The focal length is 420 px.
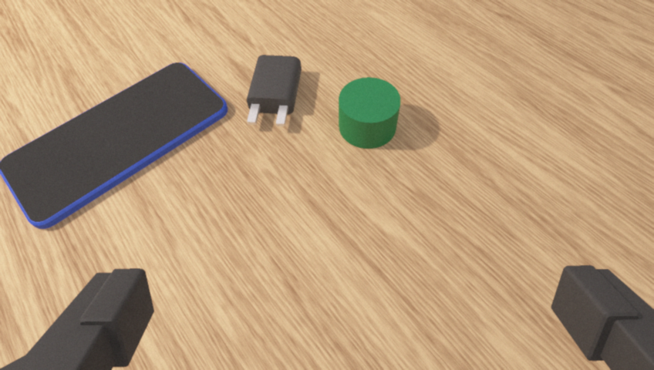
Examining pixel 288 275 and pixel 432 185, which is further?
pixel 432 185

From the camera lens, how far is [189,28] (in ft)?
1.30

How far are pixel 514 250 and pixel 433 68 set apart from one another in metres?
0.17

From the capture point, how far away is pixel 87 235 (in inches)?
11.12

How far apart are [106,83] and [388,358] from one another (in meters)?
0.31

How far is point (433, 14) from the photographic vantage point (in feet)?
1.30

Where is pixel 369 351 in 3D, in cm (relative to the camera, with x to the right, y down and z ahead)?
(2.4, 9.4, 23.8)

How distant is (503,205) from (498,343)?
9.2 cm

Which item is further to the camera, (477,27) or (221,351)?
(477,27)

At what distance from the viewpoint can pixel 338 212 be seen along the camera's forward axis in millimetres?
286

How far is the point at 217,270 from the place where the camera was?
26.7cm

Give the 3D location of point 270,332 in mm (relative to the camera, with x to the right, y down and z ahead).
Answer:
(-33, 86, 245)

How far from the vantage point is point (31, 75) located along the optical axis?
36.8cm

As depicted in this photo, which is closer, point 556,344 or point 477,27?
point 556,344

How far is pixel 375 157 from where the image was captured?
1.017 feet

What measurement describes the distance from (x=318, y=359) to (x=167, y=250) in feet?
0.39

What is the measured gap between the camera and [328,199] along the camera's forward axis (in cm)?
29.2
